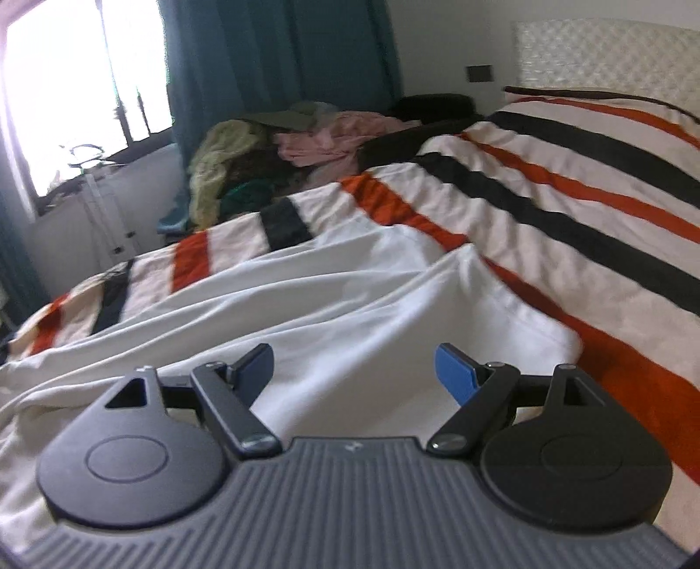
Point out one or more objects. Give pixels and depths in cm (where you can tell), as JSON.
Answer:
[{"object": "blue curtain", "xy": [280, 57], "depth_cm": 147.7}, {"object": "striped bedcover", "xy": [569, 189], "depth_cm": 57.4}, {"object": "white garment", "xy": [351, 314], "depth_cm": 37.2}, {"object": "quilted headboard", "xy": [603, 57]}, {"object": "window", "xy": [73, 96]}]

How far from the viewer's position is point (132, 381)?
0.071 metres

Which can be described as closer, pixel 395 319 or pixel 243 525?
pixel 243 525

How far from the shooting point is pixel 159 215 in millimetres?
1532

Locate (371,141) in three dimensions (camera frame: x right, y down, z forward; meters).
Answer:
(0.058, -0.524, 1.234)

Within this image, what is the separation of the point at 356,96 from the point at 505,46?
3.180 feet

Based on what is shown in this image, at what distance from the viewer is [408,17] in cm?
149.8

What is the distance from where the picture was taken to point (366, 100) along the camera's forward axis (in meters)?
1.830

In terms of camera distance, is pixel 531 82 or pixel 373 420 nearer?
pixel 373 420

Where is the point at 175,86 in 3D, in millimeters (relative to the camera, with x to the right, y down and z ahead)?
(-911, -934, 1259)

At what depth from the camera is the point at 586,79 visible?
77.4 cm

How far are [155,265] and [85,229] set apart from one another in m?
1.298

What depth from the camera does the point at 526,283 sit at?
1.242 ft

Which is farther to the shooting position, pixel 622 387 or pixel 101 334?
pixel 101 334

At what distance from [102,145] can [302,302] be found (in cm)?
185.1

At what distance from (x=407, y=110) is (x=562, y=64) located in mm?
1079

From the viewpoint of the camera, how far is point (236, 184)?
1277mm

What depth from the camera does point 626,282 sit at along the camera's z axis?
316mm
